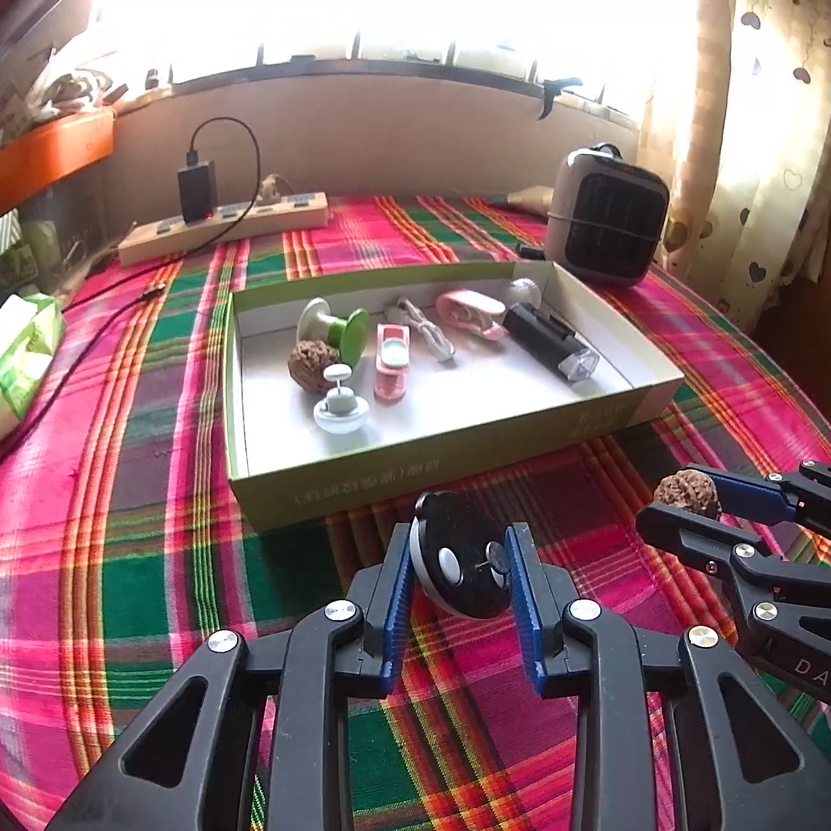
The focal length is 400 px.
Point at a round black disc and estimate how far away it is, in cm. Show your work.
Pixel: (460, 557)
Edge pixels: (451, 492), (464, 617)
Apparent size = √((464 − 451)² + (617 − 492)²) = 126 px
Actual size ≈ 3.6 cm
Distance = focal length × actual size ÷ apparent size = 400 × 3.6 ÷ 126 = 11.4 cm
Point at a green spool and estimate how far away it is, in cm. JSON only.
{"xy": [339, 330], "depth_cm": 20.2}
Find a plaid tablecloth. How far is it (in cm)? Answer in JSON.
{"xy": [140, 576], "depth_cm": 11.8}
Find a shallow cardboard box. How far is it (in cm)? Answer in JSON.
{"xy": [434, 473], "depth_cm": 16.5}
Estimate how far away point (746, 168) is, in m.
0.52
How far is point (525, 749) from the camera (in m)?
0.10
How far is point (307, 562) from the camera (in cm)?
14.2
